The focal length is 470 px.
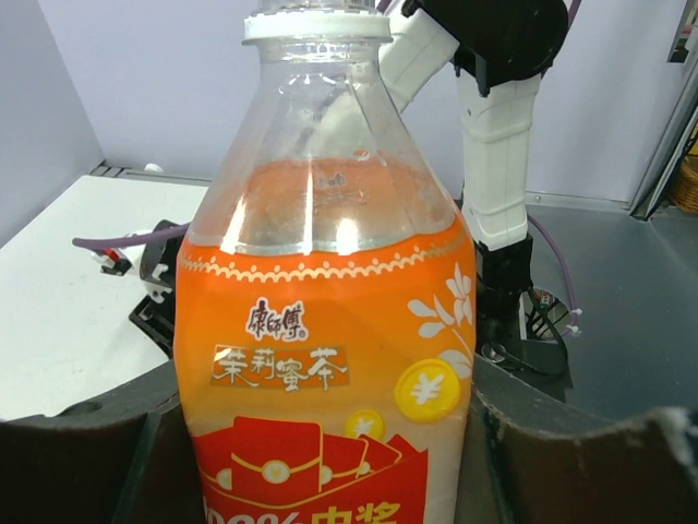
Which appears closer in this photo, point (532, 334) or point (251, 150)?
point (251, 150)

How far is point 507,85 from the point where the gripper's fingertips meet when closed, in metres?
0.32

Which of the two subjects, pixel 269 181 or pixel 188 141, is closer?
pixel 269 181

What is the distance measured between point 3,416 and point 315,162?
2.47 inches

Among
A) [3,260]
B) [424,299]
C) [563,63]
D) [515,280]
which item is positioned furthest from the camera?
[3,260]

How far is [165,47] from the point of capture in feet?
2.66

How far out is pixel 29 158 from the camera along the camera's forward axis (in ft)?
2.70

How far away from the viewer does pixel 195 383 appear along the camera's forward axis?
0.08m

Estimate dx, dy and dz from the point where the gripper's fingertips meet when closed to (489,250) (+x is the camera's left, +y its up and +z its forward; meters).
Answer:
(-0.156, 0.031, 0.366)

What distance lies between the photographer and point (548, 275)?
691mm

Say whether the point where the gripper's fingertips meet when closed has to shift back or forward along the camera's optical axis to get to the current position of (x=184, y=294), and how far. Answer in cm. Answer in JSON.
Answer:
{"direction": "back", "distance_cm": 6.2}

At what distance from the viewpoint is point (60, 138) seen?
2.891 feet

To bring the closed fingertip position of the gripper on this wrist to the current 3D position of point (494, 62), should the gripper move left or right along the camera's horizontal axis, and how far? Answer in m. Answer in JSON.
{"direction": "right", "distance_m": 0.113}

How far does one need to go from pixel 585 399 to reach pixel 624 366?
0.265 feet

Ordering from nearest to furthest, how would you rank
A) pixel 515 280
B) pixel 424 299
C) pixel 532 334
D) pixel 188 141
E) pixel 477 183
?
pixel 424 299
pixel 477 183
pixel 515 280
pixel 532 334
pixel 188 141

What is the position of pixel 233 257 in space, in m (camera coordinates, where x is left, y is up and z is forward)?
(0.020, 0.001, 0.082)

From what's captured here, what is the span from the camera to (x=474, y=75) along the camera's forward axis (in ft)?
1.30

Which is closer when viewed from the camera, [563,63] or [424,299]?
[424,299]

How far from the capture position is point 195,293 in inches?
3.32

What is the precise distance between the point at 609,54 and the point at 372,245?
2.491 feet

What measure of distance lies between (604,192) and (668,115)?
0.15 meters

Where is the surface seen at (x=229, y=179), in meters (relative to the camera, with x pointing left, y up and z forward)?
(0.023, 0.016, 0.090)

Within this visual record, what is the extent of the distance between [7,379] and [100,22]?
23.38 inches

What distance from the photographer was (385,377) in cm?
8.0

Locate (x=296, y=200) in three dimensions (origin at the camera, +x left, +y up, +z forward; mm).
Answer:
(9, 11, 84)

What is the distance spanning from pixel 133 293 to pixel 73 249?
0.549 feet

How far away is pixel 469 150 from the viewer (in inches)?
17.83
